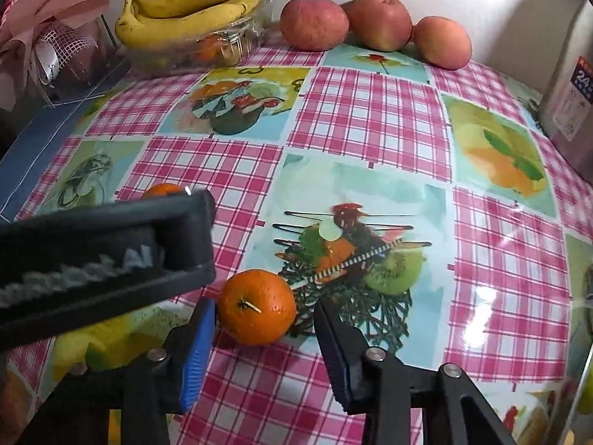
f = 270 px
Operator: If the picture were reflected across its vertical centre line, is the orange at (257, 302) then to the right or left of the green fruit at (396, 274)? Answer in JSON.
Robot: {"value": "right"}
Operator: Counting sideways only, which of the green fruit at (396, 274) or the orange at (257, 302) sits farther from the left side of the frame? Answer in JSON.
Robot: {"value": "the green fruit"}
